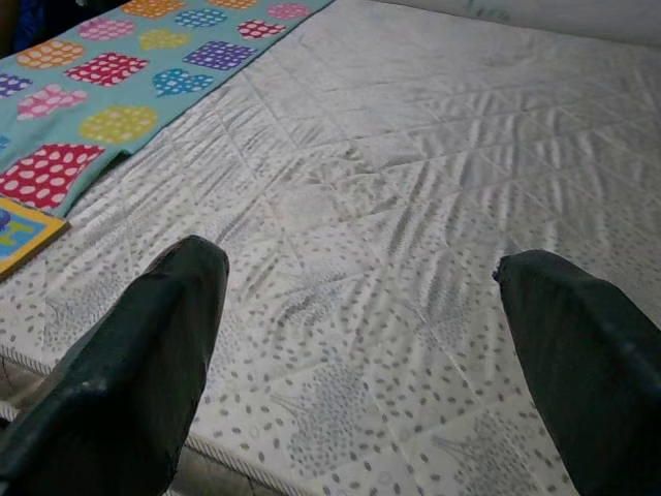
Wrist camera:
Does pixel (x=490, y=176) fall at a range of less than 2000 millimetres from the camera? Yep.
Pixel (x=18, y=373) and pixel (x=561, y=278): which is further from the camera? pixel (x=18, y=373)
Please compute the straight-line distance between pixel (x=18, y=373) and pixel (x=490, y=176). Use mm. Digits only. 689
Which of these is closer to the viewer: pixel (x=433, y=405) or pixel (x=101, y=162)? pixel (x=433, y=405)
Distance of pixel (x=226, y=435) from the lens? Use mm. Digits only. 394
What's the distance from my viewpoint to pixel (x=600, y=272)? Use mm. Digits only. 562
I want to know how far pixel (x=433, y=405) is from pixel (x=101, y=162). Use mm. Digits only. 605
